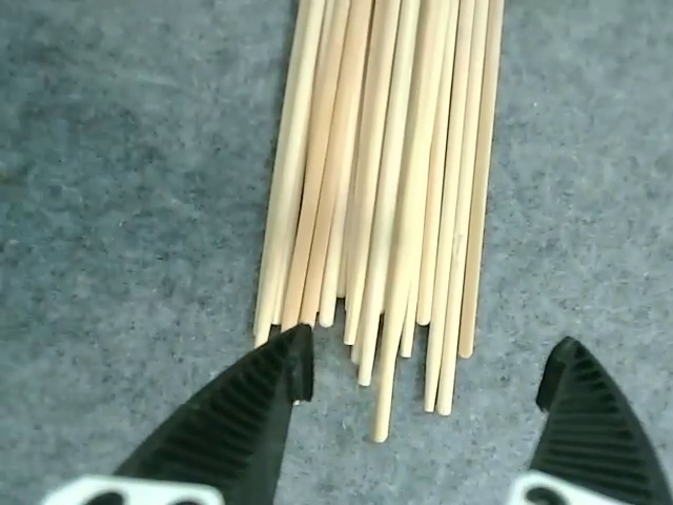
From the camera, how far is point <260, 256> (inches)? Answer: 6.8
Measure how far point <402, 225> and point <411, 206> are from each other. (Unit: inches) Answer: 0.3
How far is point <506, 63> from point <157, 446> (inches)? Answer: 6.8
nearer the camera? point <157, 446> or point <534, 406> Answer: point <157, 446>
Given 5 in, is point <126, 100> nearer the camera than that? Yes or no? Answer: No
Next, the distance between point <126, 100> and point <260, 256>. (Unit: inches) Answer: 2.8
